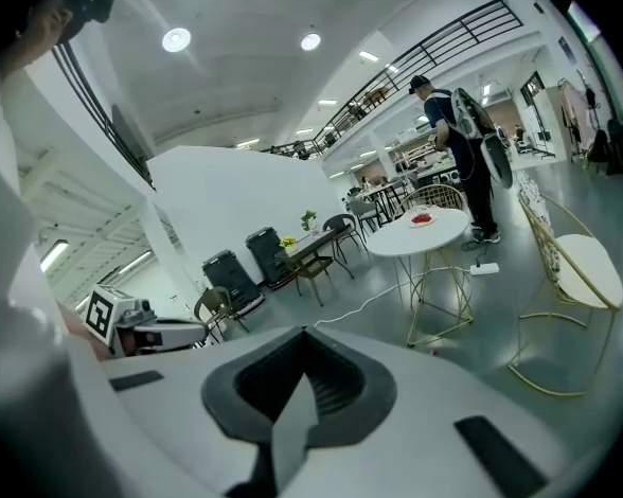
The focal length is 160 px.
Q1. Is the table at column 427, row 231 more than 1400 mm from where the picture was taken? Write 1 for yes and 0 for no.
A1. 0

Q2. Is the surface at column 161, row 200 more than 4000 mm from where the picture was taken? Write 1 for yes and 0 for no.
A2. 0

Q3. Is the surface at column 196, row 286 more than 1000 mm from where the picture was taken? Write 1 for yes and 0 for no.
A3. 1

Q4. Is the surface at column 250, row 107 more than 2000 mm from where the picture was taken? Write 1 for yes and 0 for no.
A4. 1

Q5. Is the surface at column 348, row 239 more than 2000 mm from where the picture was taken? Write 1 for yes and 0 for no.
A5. 1

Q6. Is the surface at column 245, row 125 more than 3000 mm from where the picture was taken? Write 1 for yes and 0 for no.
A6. 1

